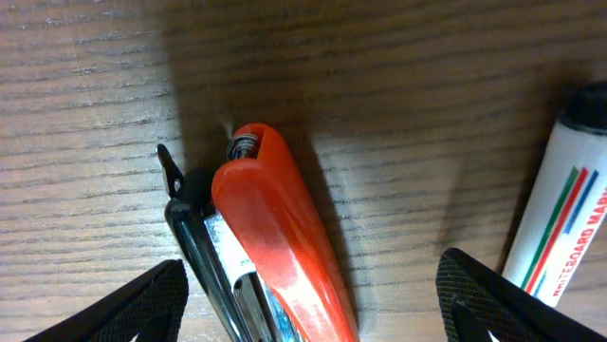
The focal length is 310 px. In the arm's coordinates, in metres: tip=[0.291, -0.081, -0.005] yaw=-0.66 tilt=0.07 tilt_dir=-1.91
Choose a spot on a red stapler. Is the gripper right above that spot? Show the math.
Red stapler: pixel (285, 248)
Spot straight below the gripper: (300, 282)
Offset right in the picture ≈ -0.004 m
Offset up in the picture ≈ 0.026 m
Picture right, in the arm's axes = (cos(yaw), sin(yaw)) = (cos(-0.66), sin(-0.66)) = (0.790, -0.613)
Picture up, in the arm's axes = (-sin(yaw), cos(yaw)) = (0.613, 0.790)
Move = offset right * picture right + offset up * picture up = -0.004 * (0.790, -0.613) + 0.026 * (0.613, 0.790) = (0.013, 0.023) m
Goal = tip + move = (0.291, -0.081) + (0.013, 0.023) = (0.304, -0.058) m
Length of the move = sqrt(0.013^2 + 0.023^2) = 0.026 m
Lined up (within 0.02 m)? 0.026 >= 0.02, so no
